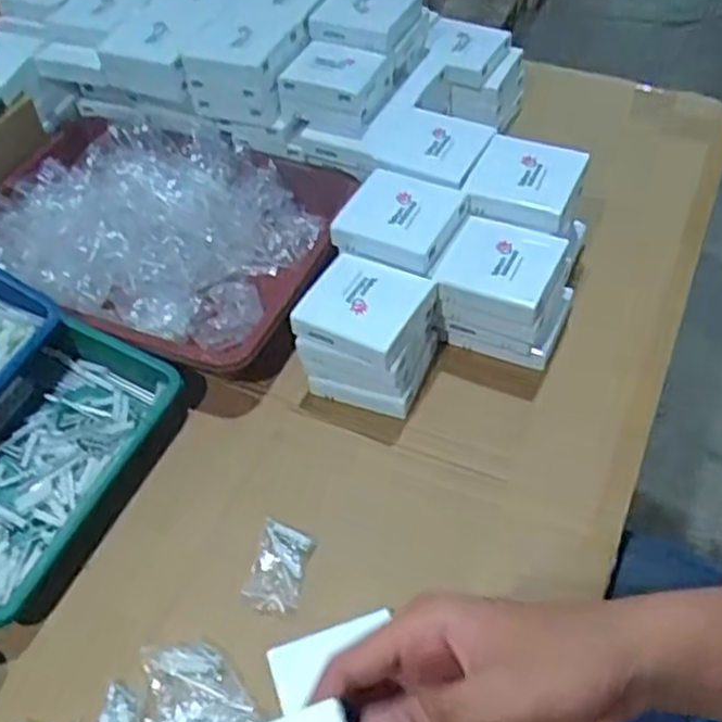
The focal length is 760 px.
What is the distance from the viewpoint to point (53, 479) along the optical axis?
571 mm

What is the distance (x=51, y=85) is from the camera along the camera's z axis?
768 millimetres

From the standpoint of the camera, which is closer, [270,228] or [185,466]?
[185,466]

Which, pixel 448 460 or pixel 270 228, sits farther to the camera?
pixel 270 228

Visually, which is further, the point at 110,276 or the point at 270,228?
the point at 270,228

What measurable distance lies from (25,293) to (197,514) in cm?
23.7

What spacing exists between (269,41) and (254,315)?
10.15 inches

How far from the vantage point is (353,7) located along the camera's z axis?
2.352ft

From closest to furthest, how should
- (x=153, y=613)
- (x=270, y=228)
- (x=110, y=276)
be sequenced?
(x=153, y=613), (x=110, y=276), (x=270, y=228)

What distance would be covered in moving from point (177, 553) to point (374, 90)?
45.0cm

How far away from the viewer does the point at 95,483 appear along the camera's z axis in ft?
1.876

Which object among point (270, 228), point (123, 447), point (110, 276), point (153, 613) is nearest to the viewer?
point (153, 613)

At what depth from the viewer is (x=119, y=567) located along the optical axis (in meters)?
0.538

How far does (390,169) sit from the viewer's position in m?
0.656

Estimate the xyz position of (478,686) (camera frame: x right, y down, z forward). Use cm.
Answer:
(4.5, 12.5, 29.2)

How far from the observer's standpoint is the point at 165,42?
2.401 feet

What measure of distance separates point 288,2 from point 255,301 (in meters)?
0.292

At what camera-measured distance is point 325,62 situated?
0.720m

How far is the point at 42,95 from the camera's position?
77.0 centimetres

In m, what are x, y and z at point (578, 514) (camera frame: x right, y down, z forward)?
(0.160, 0.113, 0.564)

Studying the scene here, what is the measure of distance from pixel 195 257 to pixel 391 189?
197 mm

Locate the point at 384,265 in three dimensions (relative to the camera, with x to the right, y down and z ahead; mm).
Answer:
(19, -75, 603)

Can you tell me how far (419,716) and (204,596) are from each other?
0.946ft
